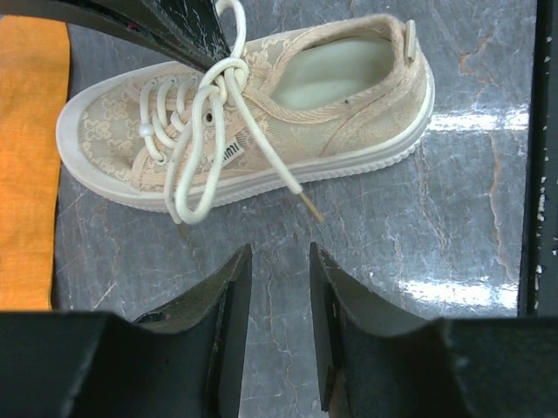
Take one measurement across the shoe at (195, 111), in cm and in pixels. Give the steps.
Real size ≈ 23.1 cm
Opposite edges: (62, 111), (431, 111)
Size in pixels = 431 - 62 = 369 px
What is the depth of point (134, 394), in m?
0.042
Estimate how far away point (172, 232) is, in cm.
26.5
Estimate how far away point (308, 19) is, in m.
0.239
